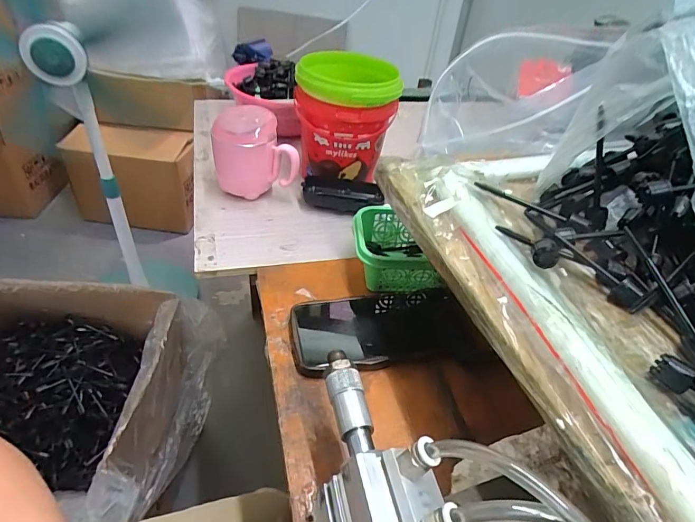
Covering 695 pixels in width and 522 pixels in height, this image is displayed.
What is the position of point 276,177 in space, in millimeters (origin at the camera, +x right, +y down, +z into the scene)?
(-92, -108, 550)

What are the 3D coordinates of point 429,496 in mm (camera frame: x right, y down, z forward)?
(41, 118, 212)

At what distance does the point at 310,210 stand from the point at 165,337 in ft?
1.11

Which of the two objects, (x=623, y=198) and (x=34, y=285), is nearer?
(x=623, y=198)

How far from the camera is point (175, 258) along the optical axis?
4.977 feet

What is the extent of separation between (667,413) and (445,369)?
7.20 inches

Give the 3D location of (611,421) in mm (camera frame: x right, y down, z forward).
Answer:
(117, 71, 187)

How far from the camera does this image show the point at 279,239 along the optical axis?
500 millimetres

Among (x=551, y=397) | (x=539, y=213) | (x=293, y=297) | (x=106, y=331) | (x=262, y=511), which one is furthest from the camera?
(x=106, y=331)

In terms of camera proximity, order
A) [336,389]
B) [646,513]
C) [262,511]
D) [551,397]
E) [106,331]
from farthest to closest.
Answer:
1. [106,331]
2. [262,511]
3. [336,389]
4. [551,397]
5. [646,513]

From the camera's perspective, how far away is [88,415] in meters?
0.71

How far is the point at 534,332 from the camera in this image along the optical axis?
0.23 m

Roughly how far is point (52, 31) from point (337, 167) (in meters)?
0.66

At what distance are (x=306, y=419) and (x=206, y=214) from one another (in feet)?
0.99

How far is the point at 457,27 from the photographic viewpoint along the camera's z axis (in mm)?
1588

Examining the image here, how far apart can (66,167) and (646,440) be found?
169.4 centimetres

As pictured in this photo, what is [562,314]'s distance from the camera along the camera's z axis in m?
0.23

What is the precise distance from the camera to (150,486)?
0.71 m

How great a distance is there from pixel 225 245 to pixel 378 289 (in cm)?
18.2

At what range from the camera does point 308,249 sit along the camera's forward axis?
49.2 centimetres

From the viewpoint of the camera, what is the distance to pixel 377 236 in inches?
19.13

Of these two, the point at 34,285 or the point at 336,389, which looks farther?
the point at 34,285
